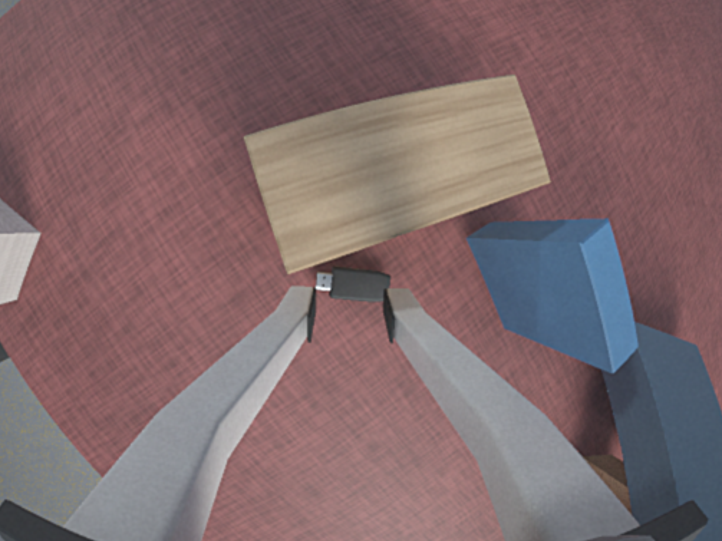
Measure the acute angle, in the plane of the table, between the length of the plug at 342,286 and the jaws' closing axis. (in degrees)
6
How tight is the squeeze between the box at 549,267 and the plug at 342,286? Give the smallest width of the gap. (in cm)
5
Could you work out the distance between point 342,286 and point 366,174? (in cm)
8
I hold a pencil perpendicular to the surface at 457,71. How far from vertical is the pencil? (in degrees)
0
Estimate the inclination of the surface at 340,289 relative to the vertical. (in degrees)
88
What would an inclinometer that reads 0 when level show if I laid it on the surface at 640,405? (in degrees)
90
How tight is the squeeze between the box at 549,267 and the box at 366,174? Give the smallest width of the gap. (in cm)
2
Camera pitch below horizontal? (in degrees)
76
